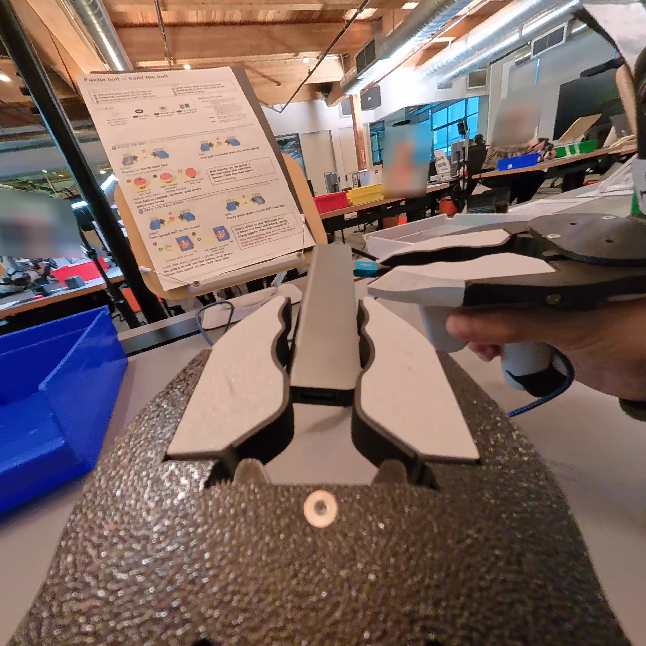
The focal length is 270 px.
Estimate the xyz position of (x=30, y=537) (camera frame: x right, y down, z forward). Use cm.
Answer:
(-23.5, 17.3, 21.8)

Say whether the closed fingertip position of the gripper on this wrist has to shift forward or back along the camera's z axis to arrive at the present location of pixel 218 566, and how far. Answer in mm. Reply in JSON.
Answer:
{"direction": "back", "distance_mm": 101}

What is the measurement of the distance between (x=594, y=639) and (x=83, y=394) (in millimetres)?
388

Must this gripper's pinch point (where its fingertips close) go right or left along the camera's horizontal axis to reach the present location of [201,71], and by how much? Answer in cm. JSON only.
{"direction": "left", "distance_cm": 24.9}

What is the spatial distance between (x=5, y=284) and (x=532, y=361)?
2.569 m

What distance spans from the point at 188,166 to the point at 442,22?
517.6 cm

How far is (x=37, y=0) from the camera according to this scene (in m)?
2.417

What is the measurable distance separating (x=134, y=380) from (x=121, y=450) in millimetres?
439

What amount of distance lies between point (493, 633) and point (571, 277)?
14.1cm

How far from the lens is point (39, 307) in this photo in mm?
1485

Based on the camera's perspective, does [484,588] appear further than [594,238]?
No

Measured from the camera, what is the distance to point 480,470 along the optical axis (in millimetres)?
59

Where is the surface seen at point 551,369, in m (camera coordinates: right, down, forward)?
(0.157, 0.032, 0.186)

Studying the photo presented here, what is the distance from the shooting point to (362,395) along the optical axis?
7.6 centimetres

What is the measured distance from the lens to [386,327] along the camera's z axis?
0.339 feet

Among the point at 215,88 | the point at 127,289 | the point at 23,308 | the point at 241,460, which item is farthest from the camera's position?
the point at 127,289

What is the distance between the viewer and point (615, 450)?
19.0cm

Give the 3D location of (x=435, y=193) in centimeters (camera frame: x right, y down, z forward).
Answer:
(98.2, -112.5, 235.8)

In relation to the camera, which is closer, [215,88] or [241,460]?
[241,460]

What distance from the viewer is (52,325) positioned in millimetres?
429

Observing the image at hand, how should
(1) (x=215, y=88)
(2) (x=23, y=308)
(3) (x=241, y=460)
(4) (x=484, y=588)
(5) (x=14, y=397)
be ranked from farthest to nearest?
(2) (x=23, y=308) → (1) (x=215, y=88) → (5) (x=14, y=397) → (3) (x=241, y=460) → (4) (x=484, y=588)

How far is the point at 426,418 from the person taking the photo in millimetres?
70

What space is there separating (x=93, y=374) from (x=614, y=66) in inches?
289.21

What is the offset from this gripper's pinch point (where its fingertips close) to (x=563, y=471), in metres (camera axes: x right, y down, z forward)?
(0.164, 0.112, 0.042)

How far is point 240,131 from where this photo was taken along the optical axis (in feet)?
1.767

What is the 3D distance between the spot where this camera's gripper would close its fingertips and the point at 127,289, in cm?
242.2

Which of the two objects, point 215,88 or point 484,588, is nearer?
point 484,588
